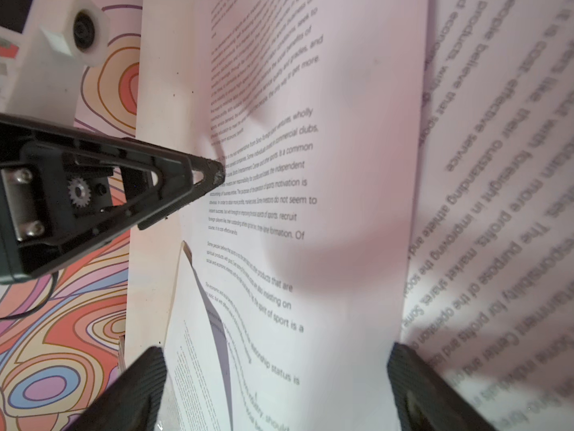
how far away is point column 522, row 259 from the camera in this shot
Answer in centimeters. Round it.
7 cm

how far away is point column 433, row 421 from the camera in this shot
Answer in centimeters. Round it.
7 cm

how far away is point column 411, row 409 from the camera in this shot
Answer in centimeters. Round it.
9 cm

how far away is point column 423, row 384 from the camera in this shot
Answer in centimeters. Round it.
8 cm

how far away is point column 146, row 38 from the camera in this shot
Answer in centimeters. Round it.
40 cm

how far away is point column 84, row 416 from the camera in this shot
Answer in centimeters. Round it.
6 cm

